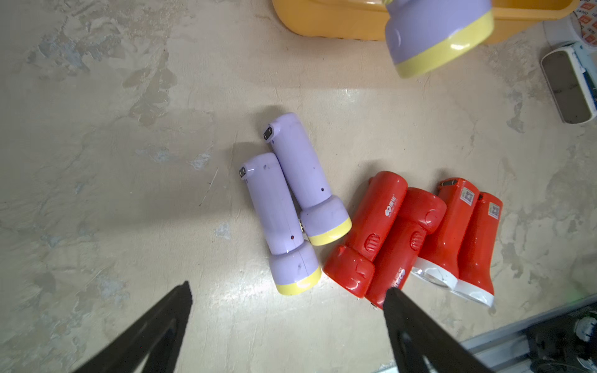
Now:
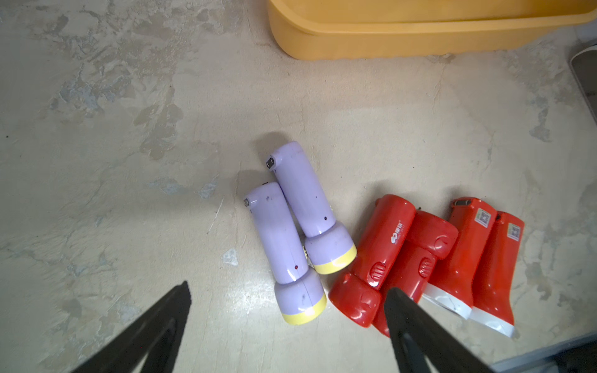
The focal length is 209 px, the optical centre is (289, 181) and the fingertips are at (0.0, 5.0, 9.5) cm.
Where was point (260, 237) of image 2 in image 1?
[256, 209]
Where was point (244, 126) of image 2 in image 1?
[241, 97]
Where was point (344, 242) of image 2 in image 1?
[340, 214]
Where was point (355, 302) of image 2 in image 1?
[350, 272]
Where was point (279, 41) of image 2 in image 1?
[279, 12]
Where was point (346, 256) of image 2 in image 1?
[342, 227]
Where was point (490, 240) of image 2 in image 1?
[474, 218]
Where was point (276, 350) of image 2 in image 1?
[268, 327]
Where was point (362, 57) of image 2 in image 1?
[359, 39]
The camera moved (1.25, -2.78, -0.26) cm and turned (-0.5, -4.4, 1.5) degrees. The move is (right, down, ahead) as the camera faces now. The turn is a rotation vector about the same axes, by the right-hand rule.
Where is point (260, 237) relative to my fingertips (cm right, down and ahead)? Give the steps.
Match in image 1: (256, 209)
Lens distortion: small
Corrected for the turn = (256, 209) rotated by (0.5, 4.4, -1.5) degrees = (273, 208)
Shift in y = 208 − 237 = -29 px
Pixels from centre = 208 − 181 = 27 px
Depth = (focal length × move down − pixels from centre × move ahead) / shift = (209 × (-2.78) − 27 × (-0.26)) / (-29) = (-581.02 − (-7.02)) / (-29) = -574 / (-29) = 19.8 cm
Right of the camera ≈ -2.7 cm
Down from the camera ≈ 5.0 cm
Offset = (right, down, depth) − fingertips = (-2.7, 5.0, 19.8) − (0.0, 5.0, 9.5) = (-2.7, 0.0, 10.3) cm
Is that point where the fingertips would close? no
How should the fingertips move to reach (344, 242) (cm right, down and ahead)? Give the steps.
Match in image 1: (340, 214)
Lens distortion: small
Corrected for the turn = (340, 214) rotated by (0.5, 4.4, -1.5) degrees = (358, 211)
Shift in y = 211 − 242 = -31 px
Pixels from centre = 211 − 181 = 30 px
Depth = (focal length × move down − pixels from centre × move ahead) / shift = (209 × (-2.78) − 30 × (-0.26)) / (-31) = (-581.02 − (-7.8)) / (-31) = -573.22 / (-31) = 18.5 cm
Right of the camera ≈ 4.8 cm
Down from the camera ≈ 5.1 cm
Offset = (right, down, depth) − fingertips = (4.8, 5.1, 18.5) − (0.0, 5.0, 9.5) = (4.8, 0.1, 9.0) cm
Is that point where the fingertips would close? no
